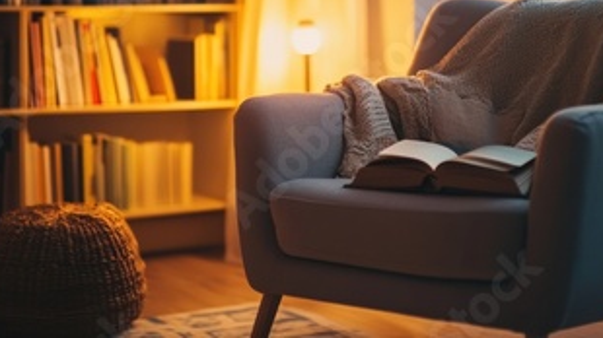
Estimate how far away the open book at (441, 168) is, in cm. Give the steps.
Edges: (359, 169), (532, 179)
True size ≈ 36.3 cm
Size in the image = √((532 - 359)² + (179 - 169)²) = 173 px
Focal length ≈ 1270 px
Distance = focal length × true size / size in the image = 1270 × 36.3 / 173 = 266.5 cm
